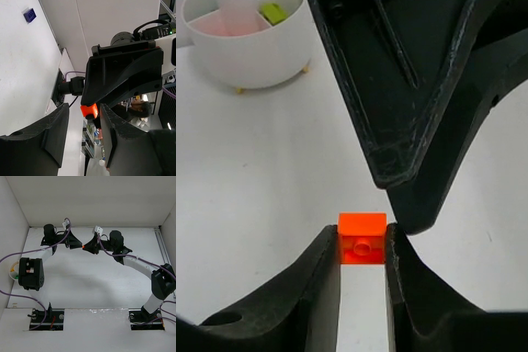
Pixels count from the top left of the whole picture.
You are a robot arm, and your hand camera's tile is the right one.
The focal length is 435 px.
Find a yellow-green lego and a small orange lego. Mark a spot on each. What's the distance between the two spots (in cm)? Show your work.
Yellow-green lego: at (269, 14), depth ≈ 48.6 cm
Small orange lego: at (362, 232), depth ≈ 13.8 cm
Difference across the image ≈ 23.5 cm
Depth difference = 48.6 - 13.8 = 34.8 cm
Total distance = √(difference across the image² + depth difference²) = √(23.5² + 34.8²) = 42.0 cm
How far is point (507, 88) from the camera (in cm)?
20.4
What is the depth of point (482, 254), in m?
0.41
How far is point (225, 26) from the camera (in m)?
0.50
